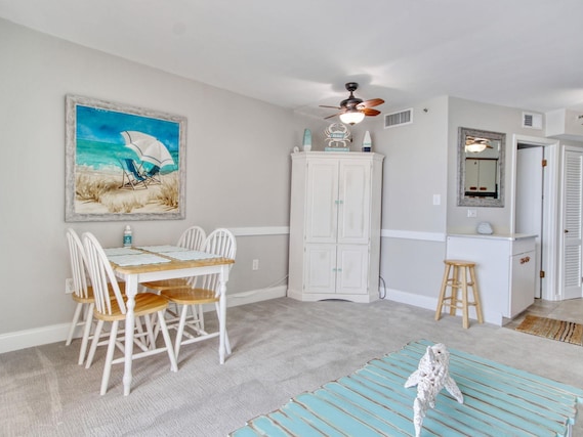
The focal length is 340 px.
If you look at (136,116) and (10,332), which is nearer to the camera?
(10,332)

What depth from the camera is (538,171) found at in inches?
177

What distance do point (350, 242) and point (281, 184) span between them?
1.12 metres

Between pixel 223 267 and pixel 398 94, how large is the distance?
269cm

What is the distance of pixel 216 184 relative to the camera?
12.0 ft

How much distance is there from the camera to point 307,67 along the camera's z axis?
3073 millimetres

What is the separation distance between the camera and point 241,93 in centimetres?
381

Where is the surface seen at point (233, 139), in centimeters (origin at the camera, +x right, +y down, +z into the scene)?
(-65, -88, 379)

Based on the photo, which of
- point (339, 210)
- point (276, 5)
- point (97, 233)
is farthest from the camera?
point (339, 210)

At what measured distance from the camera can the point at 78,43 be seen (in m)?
2.71

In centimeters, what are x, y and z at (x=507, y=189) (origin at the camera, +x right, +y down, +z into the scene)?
(257, -34, 410)

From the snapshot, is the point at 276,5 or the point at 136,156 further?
the point at 136,156

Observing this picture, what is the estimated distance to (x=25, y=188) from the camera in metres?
2.52

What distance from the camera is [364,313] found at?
12.0 ft

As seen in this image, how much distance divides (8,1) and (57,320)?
90.3 inches

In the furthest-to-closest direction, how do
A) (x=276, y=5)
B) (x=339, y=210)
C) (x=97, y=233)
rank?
(x=339, y=210) > (x=97, y=233) > (x=276, y=5)

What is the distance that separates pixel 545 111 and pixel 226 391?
4.79m

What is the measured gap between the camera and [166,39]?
2627mm

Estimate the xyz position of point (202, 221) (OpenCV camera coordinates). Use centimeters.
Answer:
(-93, 3, 355)

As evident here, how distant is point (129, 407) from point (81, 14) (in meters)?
2.54

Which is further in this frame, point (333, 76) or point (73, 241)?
point (333, 76)

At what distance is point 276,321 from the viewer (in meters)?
3.33

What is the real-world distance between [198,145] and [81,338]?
202 cm
